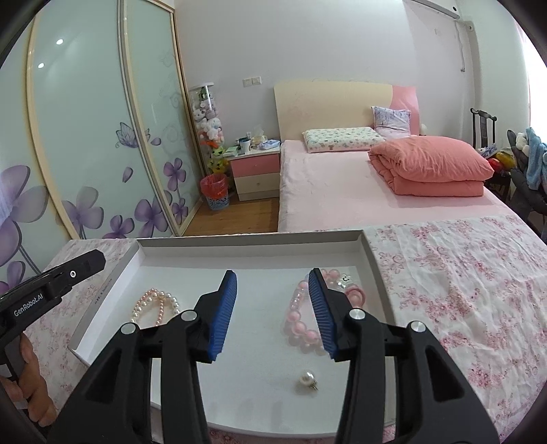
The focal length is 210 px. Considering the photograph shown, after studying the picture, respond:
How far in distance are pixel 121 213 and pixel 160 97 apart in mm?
1034

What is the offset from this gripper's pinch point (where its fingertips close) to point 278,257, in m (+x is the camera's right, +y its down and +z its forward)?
(0.005, 0.007, 0.126)

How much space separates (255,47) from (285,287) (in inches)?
84.58

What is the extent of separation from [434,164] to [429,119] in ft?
5.254

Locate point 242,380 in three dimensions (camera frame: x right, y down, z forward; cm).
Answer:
(-2.6, 13.5, 14.0)

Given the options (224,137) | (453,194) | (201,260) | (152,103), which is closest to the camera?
(201,260)

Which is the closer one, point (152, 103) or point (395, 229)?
point (395, 229)

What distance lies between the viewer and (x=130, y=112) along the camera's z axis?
1.045 meters

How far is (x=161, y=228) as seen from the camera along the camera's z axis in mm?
1440

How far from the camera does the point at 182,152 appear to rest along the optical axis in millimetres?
1754

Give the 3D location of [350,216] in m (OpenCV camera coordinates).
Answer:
(0.326, -0.021, 0.844)

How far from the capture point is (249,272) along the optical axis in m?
0.247

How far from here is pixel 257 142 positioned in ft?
6.156

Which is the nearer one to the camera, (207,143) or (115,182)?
(115,182)

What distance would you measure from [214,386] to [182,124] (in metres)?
2.090

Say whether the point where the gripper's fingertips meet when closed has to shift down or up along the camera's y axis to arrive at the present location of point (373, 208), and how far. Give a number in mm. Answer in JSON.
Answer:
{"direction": "up", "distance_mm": 96}

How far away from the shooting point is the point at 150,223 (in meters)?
1.323

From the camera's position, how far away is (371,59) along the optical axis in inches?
56.81

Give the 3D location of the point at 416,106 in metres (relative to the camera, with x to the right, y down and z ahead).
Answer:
(1.481, -1.193, 1.550)

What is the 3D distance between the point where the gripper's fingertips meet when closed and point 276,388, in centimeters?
9.9

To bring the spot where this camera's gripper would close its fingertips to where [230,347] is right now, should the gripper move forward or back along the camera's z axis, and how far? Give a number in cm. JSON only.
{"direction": "forward", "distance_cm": 3.9}

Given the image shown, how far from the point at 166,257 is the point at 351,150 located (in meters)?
1.571

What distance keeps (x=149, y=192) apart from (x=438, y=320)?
160.9 centimetres

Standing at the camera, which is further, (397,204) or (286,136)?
(286,136)

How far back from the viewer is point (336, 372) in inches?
5.34

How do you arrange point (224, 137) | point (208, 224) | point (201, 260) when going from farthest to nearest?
point (224, 137) > point (208, 224) > point (201, 260)

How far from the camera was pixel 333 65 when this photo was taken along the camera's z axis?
5.068 feet
